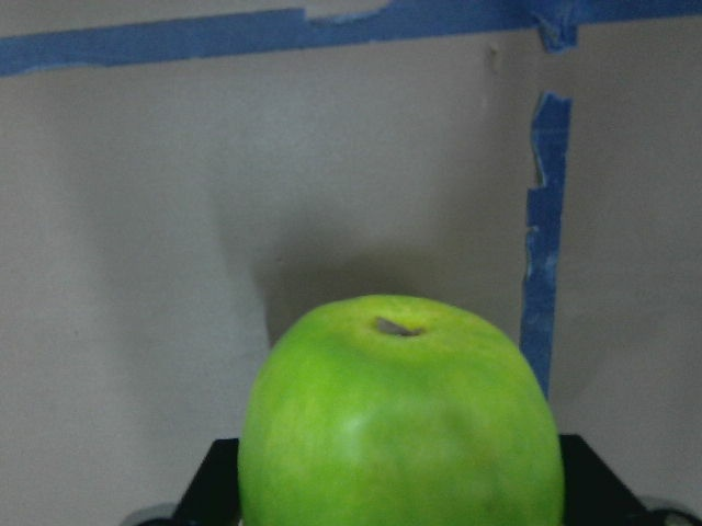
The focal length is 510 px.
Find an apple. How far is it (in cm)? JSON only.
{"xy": [398, 413], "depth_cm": 11.3}
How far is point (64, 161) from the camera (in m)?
0.147
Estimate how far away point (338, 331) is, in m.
0.132
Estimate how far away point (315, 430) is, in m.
0.115
